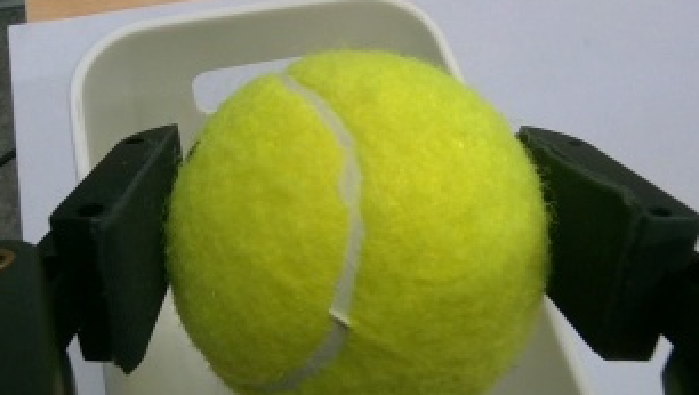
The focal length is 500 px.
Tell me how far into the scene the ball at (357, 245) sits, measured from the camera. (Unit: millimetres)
71mm
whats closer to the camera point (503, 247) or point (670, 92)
Point (503, 247)
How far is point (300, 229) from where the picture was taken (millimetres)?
72mm
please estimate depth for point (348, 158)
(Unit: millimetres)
73mm
